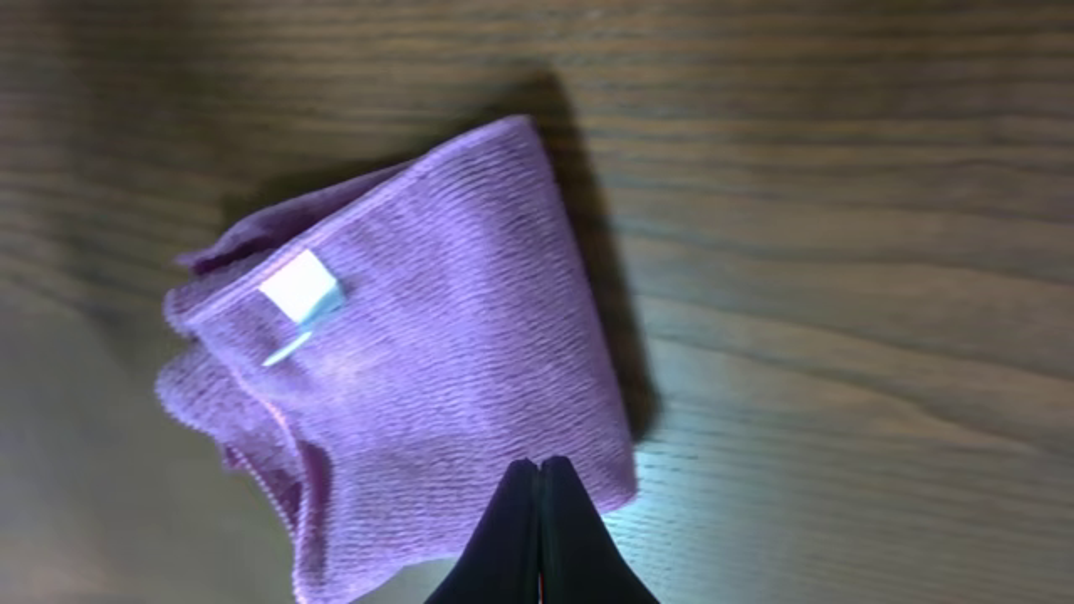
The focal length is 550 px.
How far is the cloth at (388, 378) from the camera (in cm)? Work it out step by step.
Real size: about 12.8 cm
Opposite edges: (322, 190), (451, 555)
Size in the image = sqrt((451 - 322)^2 + (555 - 190)^2) = 387 px
Depth = focal length * real size / size in the image = 550 * 12.8 / 387 = 18.2 cm
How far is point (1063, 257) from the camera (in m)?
0.136
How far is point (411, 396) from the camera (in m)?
0.180
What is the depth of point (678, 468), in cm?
18.7
